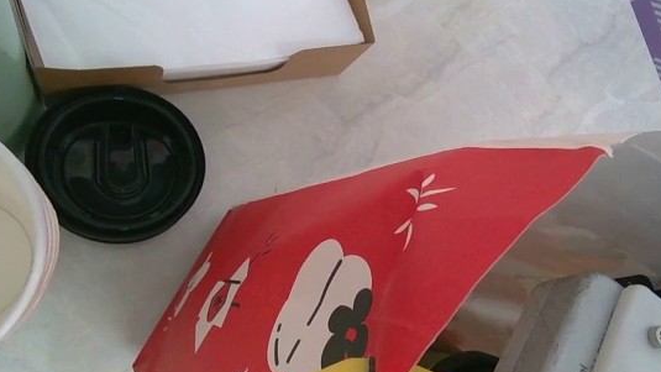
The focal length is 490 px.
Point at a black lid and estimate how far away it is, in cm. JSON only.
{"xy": [115, 156], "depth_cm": 28.5}
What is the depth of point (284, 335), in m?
0.133
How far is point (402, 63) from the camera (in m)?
0.421
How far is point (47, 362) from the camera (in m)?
0.269
